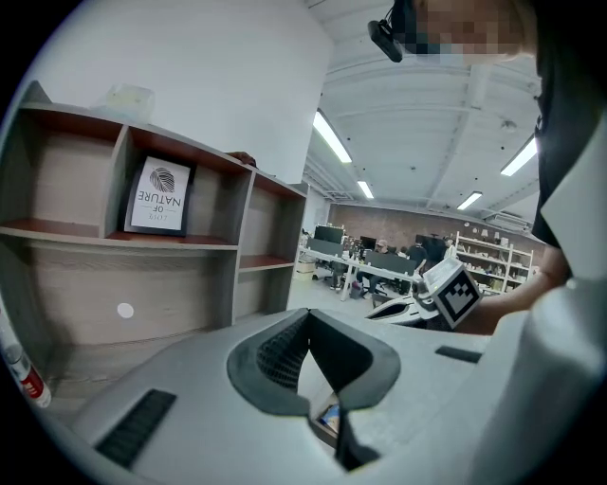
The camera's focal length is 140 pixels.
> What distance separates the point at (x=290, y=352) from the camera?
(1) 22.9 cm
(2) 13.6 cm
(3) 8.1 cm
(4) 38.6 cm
3
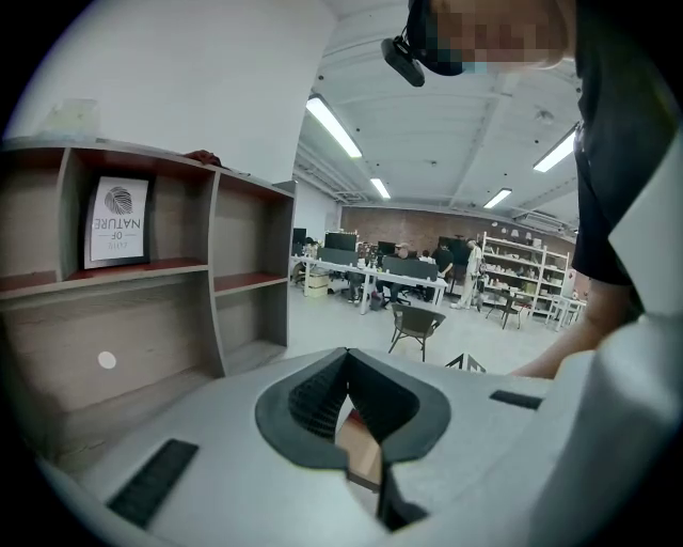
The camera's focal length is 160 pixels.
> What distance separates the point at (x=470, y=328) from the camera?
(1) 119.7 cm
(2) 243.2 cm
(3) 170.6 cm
2
